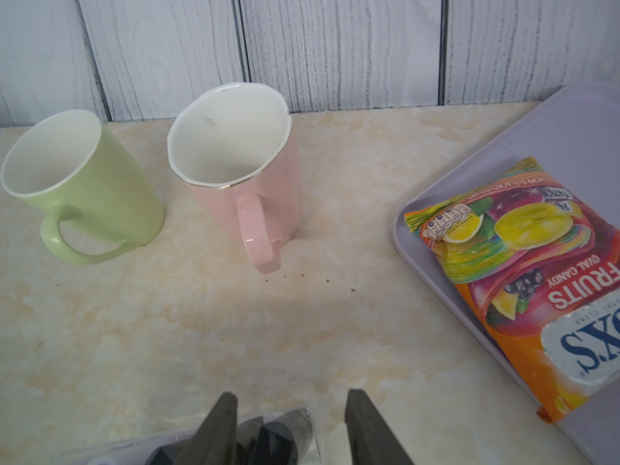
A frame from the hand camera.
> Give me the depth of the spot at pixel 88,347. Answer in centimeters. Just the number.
21.8
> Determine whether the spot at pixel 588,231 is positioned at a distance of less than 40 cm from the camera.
yes
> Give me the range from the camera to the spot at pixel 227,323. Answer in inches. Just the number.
8.6
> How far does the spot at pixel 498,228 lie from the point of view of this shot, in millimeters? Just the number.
198
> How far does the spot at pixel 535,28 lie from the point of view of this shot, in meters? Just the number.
0.269
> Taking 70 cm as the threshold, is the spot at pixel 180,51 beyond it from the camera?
no
